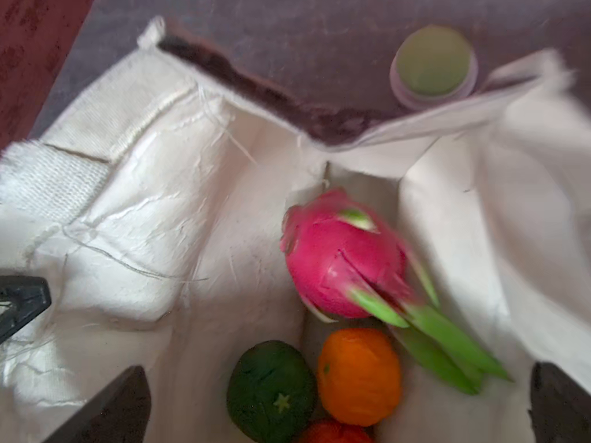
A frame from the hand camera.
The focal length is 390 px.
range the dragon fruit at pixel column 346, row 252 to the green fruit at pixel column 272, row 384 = 4.1 inches
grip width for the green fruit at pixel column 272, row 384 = 2.6 inches
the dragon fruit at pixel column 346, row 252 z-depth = 11.0 inches
